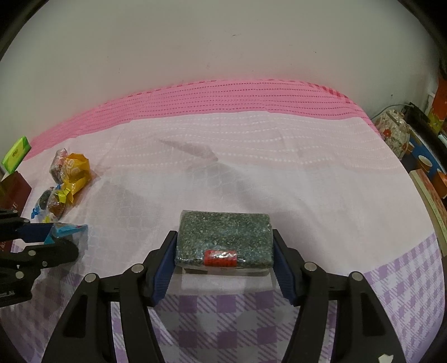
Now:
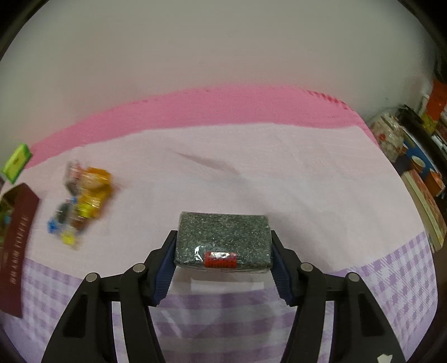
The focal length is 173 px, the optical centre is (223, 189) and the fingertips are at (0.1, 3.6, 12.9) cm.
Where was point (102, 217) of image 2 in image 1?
[78, 203]
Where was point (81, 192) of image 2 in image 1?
[63, 179]
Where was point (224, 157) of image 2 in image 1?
[216, 147]
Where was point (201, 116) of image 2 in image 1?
[194, 106]
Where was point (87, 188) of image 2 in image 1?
[67, 175]
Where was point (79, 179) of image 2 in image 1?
[62, 166]
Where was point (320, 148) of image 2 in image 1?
[320, 137]
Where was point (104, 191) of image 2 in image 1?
[82, 178]
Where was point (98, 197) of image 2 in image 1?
[76, 183]
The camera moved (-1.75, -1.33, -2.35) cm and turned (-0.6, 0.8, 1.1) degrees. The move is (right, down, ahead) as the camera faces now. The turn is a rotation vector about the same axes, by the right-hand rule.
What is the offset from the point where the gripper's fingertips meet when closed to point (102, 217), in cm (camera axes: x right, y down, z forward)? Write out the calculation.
Same point in image 1: (78, 203)
Lens distortion: too large to triangulate
Estimated depth: about 17.2 cm
Right of the camera: about -14.8 cm
Down from the camera: about 3.4 cm
Offset = (right, down, depth) - fingertips = (-14.8, 3.4, 17.2) - (0.1, 3.6, 12.9) = (-14.9, -0.2, 4.3) cm
Between the fingers? no
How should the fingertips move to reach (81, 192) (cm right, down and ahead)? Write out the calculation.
Same point in image 1: (63, 179)
Lens distortion: too large to triangulate
Estimated depth: about 15.1 cm
Right of the camera: about -16.6 cm
Down from the camera: about 0.4 cm
Offset = (right, down, depth) - fingertips = (-16.6, 0.4, 15.1) - (0.1, 3.6, 12.9) = (-16.7, -3.2, 2.2) cm
Between the fingers? no
